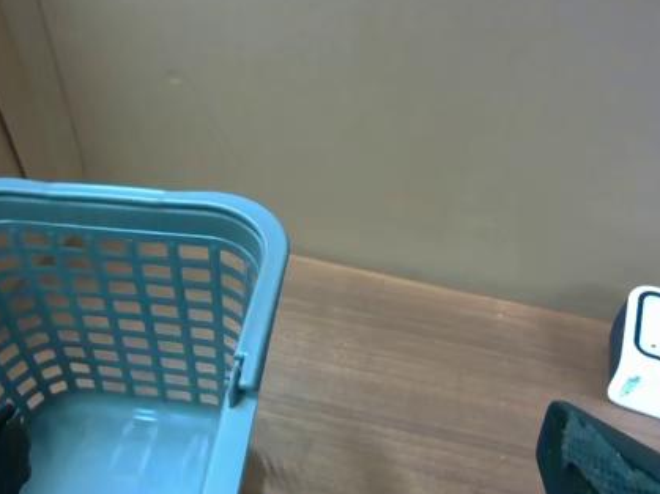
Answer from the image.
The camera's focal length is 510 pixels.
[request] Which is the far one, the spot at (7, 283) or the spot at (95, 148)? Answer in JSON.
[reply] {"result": "spot at (95, 148)"}
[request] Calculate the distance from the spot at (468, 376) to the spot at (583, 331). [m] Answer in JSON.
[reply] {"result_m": 0.180}
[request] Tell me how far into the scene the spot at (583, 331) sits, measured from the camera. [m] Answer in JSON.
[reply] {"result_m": 0.681}
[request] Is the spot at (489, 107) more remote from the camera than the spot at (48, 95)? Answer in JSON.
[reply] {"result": false}
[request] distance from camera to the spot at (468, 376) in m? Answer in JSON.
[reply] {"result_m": 0.616}
